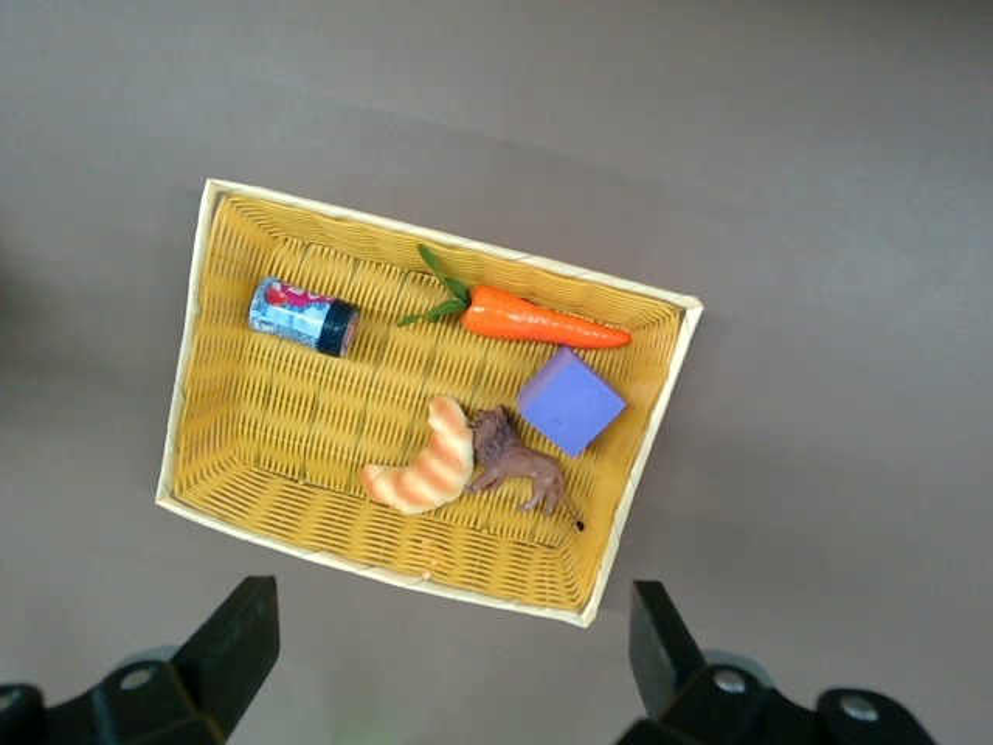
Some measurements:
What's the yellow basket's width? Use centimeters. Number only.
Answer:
38.1
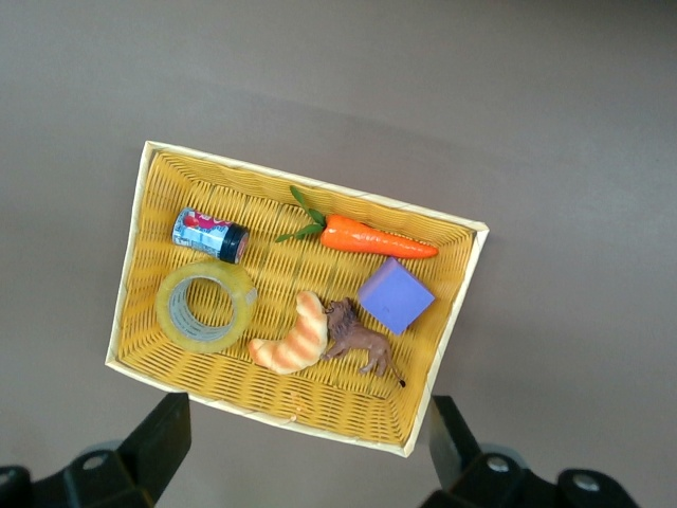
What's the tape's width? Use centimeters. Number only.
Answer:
11.6
